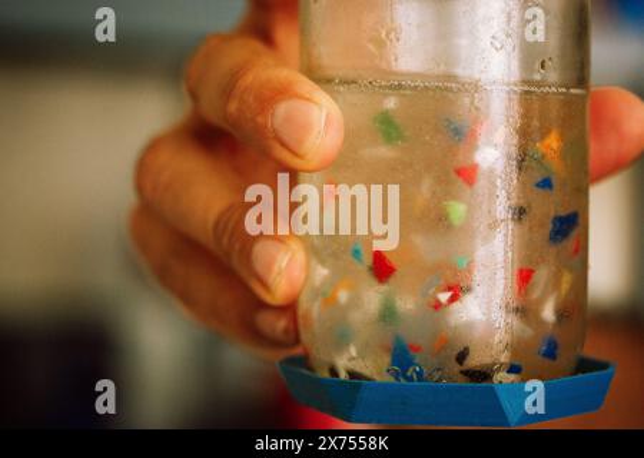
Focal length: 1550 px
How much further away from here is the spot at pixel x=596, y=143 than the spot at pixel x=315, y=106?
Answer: about 9.3 centimeters
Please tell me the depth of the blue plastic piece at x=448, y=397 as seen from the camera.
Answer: about 33.7 centimeters
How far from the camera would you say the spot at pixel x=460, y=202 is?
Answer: about 35.1 centimeters
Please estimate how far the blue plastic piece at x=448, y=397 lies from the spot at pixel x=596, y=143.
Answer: about 13.9 centimeters
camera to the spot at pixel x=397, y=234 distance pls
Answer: about 35.5 centimeters
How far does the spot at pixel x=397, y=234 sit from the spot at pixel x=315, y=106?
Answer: about 3.5 centimeters
